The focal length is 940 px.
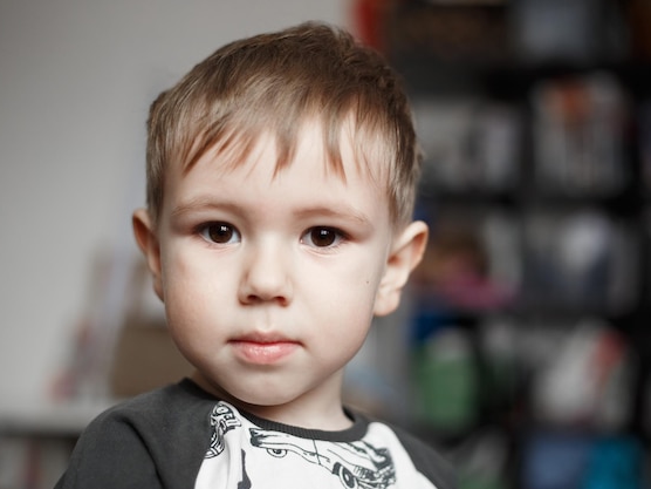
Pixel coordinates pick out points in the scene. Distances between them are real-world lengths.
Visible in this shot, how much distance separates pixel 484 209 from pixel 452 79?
606 mm

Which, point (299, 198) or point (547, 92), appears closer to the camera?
point (299, 198)

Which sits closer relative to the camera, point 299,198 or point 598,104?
point 299,198

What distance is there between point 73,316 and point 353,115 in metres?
3.18

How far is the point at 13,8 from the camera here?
161 inches

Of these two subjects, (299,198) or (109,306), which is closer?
(299,198)

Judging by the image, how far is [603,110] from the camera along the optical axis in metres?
3.80

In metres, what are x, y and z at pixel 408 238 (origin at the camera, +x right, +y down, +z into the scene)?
(0.09, -0.01, 1.08)

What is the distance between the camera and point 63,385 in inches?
141

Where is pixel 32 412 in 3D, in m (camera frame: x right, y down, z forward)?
(-1.00, 0.57, 3.17)

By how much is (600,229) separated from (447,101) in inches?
35.8

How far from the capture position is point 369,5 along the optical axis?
394 centimetres

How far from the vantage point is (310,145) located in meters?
0.87

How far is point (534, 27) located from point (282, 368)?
3267mm

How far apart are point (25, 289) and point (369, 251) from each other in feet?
10.7

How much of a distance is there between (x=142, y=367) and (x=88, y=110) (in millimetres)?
1510

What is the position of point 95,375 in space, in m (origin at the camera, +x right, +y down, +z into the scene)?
(-0.87, 0.49, 3.52)

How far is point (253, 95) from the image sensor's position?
2.91 feet

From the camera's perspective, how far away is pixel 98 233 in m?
3.98

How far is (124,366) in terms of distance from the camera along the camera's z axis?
3.05 metres

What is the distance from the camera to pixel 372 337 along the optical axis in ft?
13.3
